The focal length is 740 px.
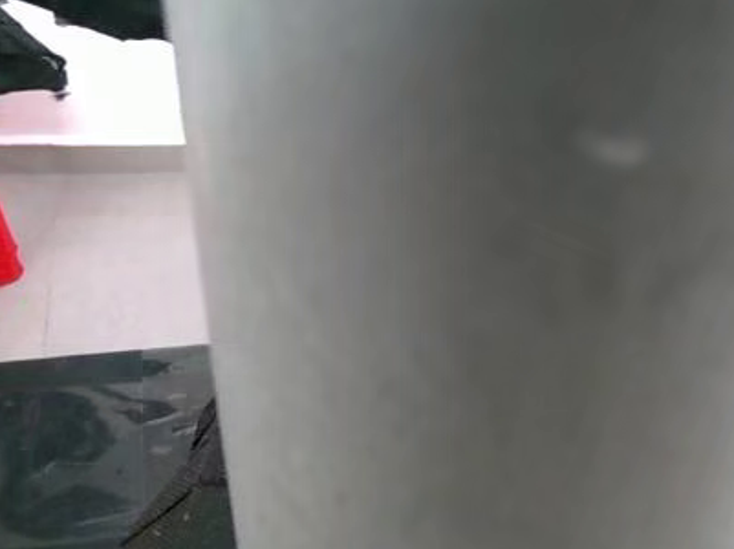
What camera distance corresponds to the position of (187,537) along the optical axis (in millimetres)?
69

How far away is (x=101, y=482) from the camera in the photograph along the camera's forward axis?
235 mm

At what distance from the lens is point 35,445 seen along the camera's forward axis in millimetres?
242

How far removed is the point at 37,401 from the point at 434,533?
0.772ft

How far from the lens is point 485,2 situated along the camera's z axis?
0.04 m

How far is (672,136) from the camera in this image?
0.04 metres

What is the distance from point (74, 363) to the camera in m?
0.27

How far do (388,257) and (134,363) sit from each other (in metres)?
0.24

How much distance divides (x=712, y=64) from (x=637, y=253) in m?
0.01

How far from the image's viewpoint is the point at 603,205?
43mm

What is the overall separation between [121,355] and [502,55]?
0.832ft

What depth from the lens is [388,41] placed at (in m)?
0.04

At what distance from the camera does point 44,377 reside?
261mm

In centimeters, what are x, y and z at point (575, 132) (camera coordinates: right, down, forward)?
(1.2, -0.8, 4.3)

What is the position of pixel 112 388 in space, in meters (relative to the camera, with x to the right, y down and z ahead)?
(-0.091, 0.041, 0.262)

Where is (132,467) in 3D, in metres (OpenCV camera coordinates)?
(-0.077, 0.064, 0.242)
